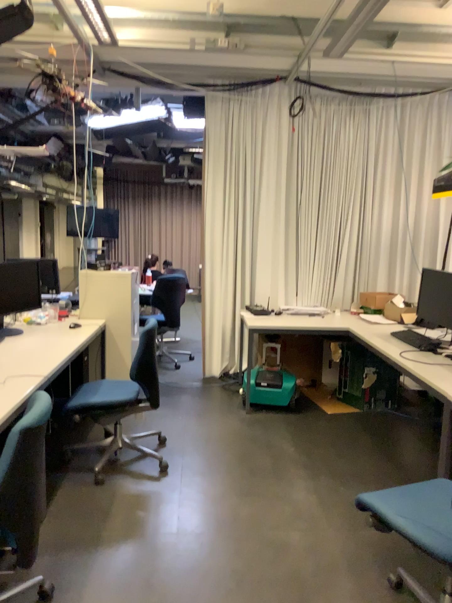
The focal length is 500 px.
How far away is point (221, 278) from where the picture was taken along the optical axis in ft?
15.9

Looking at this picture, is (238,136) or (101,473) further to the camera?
(238,136)

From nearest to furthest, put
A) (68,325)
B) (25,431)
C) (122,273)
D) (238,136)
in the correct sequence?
(25,431), (68,325), (122,273), (238,136)

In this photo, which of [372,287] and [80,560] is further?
[372,287]

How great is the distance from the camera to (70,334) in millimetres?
3369

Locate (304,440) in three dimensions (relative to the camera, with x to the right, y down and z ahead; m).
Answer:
(0.55, 1.00, 3.55)

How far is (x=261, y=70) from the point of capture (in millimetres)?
4250

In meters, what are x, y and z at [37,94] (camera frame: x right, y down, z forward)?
(-1.10, -1.20, 2.90)

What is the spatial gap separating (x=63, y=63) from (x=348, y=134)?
2.58 metres

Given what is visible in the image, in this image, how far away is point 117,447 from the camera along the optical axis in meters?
3.23

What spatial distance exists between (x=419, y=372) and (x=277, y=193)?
2.50 m

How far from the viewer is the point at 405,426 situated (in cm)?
385

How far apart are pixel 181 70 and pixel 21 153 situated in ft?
5.03

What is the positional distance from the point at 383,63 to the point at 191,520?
3.69m

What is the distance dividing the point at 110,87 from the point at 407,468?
3978mm

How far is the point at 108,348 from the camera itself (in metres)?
4.12

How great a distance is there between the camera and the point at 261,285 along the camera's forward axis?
194 inches

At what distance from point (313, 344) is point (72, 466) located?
267cm

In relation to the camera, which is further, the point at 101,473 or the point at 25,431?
the point at 101,473

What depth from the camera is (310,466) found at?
3145 mm

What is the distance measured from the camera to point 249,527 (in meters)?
2.47

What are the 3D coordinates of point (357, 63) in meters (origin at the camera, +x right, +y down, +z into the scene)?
(1.06, -1.91, 4.03)

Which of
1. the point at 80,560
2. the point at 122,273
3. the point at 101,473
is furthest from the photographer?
the point at 122,273
